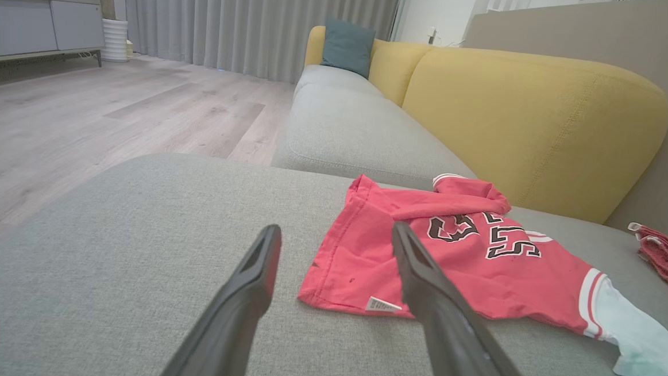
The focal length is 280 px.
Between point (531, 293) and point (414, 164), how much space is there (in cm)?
46.9

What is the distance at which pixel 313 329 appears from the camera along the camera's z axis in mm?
218

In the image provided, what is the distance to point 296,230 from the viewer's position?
12.56 inches

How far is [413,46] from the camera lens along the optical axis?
1752 millimetres

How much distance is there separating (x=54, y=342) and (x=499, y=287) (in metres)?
0.378

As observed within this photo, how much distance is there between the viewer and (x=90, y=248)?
0.250m

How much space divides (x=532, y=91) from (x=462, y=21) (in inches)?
53.75

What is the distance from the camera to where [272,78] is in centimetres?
357.9

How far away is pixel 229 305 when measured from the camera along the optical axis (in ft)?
0.228

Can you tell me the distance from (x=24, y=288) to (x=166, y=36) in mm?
3983

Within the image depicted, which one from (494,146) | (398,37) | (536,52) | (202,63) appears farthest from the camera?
(202,63)

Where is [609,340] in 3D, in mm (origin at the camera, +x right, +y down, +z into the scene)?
(263, 145, 243)

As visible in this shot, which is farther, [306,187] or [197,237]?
[306,187]

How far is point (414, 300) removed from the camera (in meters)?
0.078

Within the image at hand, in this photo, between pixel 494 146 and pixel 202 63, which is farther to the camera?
pixel 202 63

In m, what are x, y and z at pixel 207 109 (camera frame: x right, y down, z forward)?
(-0.864, -0.536, 1.950)

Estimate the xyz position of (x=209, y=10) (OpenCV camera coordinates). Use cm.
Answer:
(-139.6, -199.3, 321.7)

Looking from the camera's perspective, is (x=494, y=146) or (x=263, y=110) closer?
(x=494, y=146)

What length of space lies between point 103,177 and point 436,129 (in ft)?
3.636

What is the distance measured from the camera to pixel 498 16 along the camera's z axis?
4.654 feet

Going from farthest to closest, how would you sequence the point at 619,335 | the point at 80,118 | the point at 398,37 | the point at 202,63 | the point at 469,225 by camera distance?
the point at 202,63 > the point at 398,37 > the point at 80,118 > the point at 469,225 > the point at 619,335

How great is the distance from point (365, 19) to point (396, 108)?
2.543 m

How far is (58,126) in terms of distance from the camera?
126.5 cm
